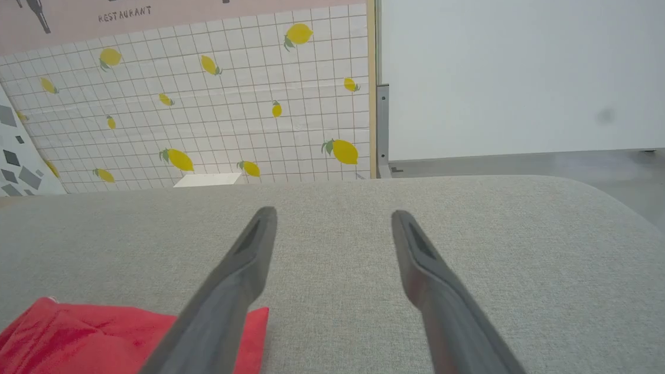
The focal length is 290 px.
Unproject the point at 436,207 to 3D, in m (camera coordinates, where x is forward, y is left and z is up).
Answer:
(0.373, -0.133, -0.026)

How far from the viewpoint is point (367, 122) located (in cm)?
89.2

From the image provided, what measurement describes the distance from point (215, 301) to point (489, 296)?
0.254m

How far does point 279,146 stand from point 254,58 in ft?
0.899

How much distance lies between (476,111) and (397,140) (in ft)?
0.937

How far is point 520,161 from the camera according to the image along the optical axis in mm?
1124

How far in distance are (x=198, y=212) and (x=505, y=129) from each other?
107.4 centimetres

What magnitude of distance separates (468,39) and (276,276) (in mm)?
977

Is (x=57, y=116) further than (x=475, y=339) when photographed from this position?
Yes

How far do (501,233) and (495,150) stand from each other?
916mm

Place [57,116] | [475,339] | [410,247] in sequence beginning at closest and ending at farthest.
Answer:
1. [475,339]
2. [410,247]
3. [57,116]

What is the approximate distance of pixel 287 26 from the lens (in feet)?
2.561

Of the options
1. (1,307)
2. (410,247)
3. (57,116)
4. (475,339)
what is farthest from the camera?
(57,116)

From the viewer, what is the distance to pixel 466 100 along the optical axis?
3.357 feet

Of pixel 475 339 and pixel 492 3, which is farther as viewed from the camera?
pixel 492 3

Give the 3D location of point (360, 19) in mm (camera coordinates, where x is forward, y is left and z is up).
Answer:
(761, -75, 436)

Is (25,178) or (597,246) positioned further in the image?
(25,178)

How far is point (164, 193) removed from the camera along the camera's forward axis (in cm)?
47.8

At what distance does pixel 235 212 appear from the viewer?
0.402 m

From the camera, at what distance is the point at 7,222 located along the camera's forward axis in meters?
0.450

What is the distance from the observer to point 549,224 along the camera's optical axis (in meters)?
0.330

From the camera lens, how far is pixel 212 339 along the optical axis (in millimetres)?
61

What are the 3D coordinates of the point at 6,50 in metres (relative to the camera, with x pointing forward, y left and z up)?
(0.855, 1.047, 0.440)
